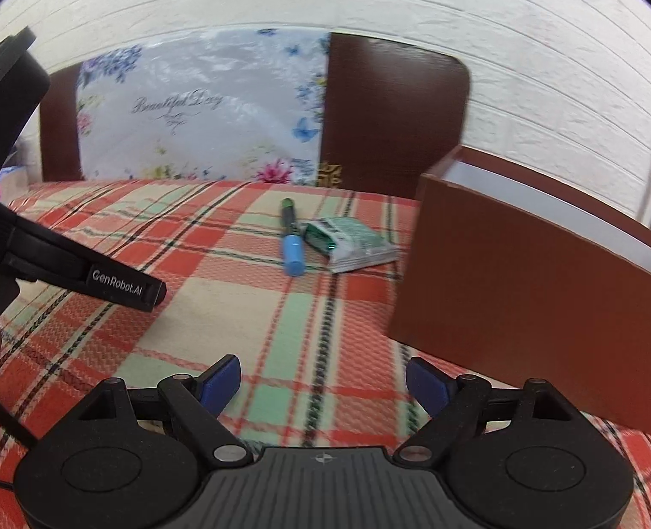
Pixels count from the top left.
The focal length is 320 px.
[request] Need the closer of point (380, 87) and point (480, 267) to the camera.
[reply] point (480, 267)
[request] Tell me the distance between the camera and point (164, 348). Measure in cm. Number only.
[reply] 16.1
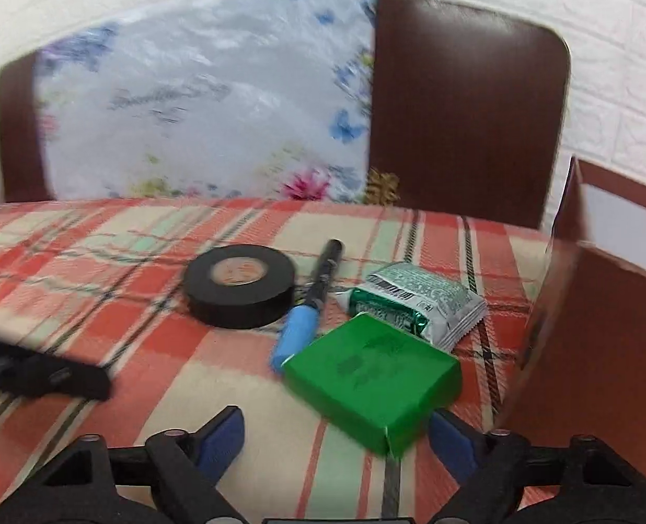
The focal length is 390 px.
[request] Need the closer of point (195, 14) and point (316, 429) to the camera.
[reply] point (316, 429)
[request] Tell me the distance between the camera and point (457, 403). Measure in cm. Number only.
[reply] 16.9
